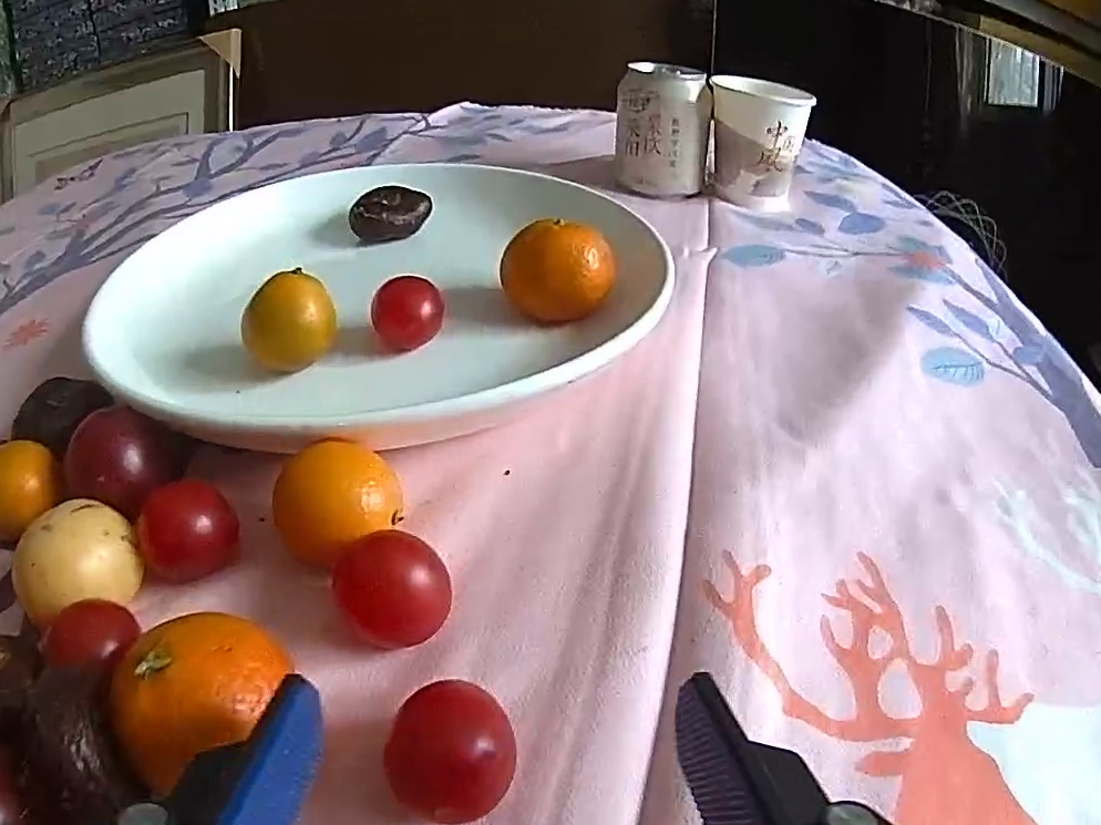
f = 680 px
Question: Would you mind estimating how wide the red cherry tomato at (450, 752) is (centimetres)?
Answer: 2.7

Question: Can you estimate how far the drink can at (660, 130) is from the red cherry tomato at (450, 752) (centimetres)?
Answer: 40.9

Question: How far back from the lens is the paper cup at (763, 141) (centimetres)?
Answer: 37.2

